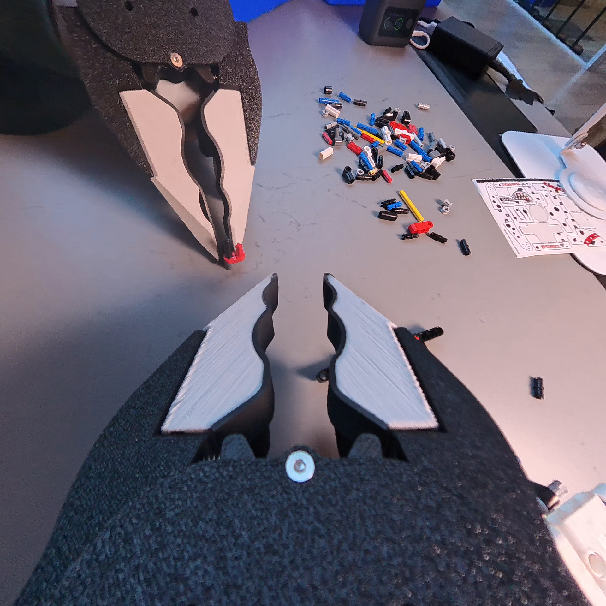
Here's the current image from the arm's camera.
the spot at <255, 321> to the spot at <527, 69> dist (centimeters) ... 362.6
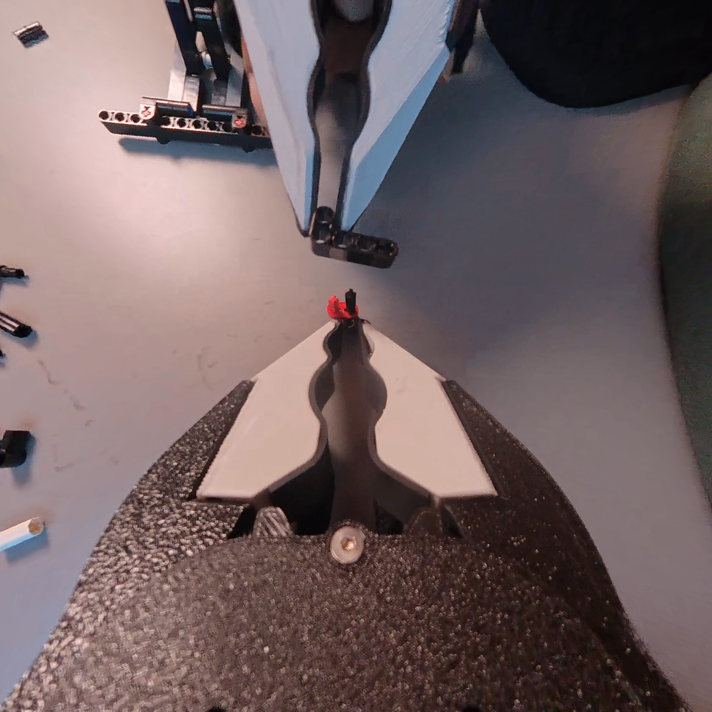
the spot at <110, 309> to the spot at <648, 322> dist (centimeters) ... 28.6
